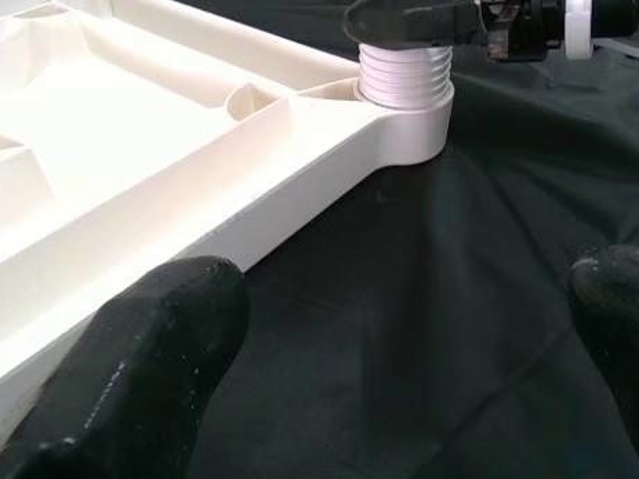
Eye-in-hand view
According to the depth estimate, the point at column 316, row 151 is 24.8 cm from the camera.
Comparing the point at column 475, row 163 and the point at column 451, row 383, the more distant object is the point at column 475, row 163.
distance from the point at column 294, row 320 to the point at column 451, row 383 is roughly 6.4 cm
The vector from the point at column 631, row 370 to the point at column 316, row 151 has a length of 18.7 cm.
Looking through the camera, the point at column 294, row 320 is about 21.7 cm away.
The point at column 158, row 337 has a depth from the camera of 7.1 cm.
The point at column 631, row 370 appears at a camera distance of 7.7 cm.
